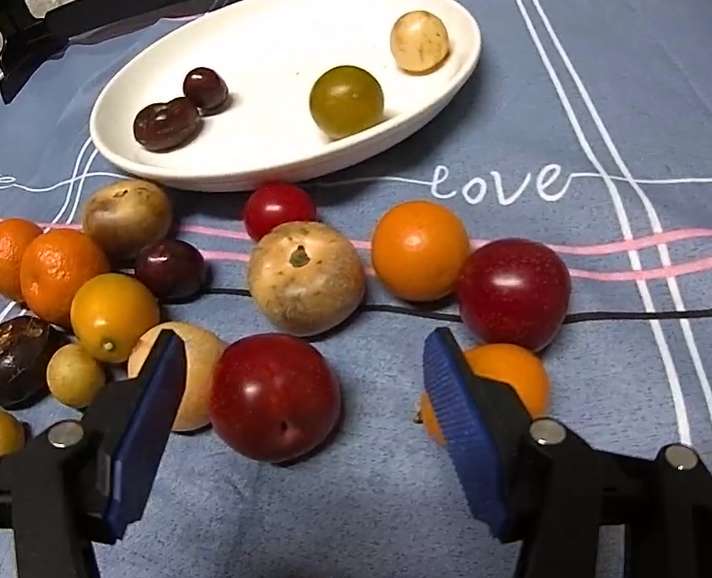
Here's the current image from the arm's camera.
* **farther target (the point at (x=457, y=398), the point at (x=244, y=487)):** point at (x=244, y=487)
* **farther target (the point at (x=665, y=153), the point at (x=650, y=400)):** point at (x=665, y=153)
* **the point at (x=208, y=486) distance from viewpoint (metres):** 0.153
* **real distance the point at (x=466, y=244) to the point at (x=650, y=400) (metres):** 0.088
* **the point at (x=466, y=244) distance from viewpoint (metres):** 0.173
